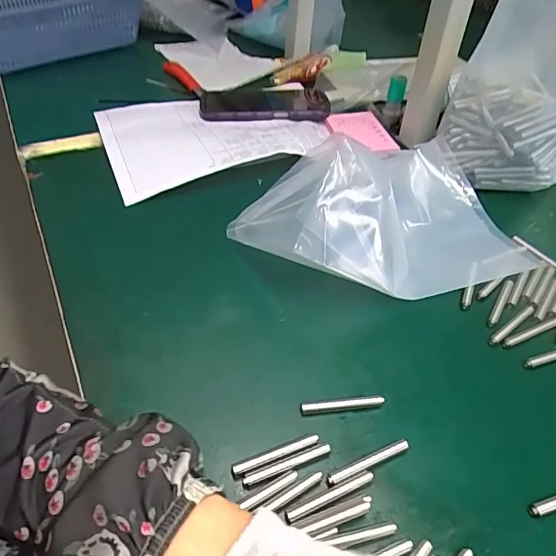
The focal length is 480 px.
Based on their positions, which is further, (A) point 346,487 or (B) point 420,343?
(B) point 420,343

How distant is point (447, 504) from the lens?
30.2cm

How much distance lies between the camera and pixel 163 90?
2.337 ft

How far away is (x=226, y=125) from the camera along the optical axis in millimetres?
620

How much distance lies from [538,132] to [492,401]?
0.288 metres

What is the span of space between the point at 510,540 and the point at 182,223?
35.6 cm

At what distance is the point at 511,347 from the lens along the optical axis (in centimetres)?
39.1

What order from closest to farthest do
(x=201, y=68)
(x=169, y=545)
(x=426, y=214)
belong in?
(x=169, y=545) < (x=426, y=214) < (x=201, y=68)

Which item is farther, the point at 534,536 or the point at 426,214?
the point at 426,214

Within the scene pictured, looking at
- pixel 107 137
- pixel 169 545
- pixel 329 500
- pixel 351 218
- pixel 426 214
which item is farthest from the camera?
pixel 107 137

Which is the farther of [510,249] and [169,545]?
[510,249]

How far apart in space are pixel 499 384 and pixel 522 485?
77 millimetres

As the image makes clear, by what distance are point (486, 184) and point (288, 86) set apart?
0.332 metres

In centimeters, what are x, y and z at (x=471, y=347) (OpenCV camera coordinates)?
(15.4, 5.5, 39.1)

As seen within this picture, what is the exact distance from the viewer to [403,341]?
1.257 ft

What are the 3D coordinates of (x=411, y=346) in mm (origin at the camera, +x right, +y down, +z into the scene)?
(104, 53, 381)

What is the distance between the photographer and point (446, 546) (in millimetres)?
283

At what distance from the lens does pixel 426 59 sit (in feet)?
1.800

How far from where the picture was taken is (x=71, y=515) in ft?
0.658

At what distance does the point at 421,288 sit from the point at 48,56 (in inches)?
26.73

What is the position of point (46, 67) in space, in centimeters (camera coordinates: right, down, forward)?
(-37.0, -33.7, 75.0)

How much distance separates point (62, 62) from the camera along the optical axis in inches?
29.78

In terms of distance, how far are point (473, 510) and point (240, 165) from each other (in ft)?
1.244
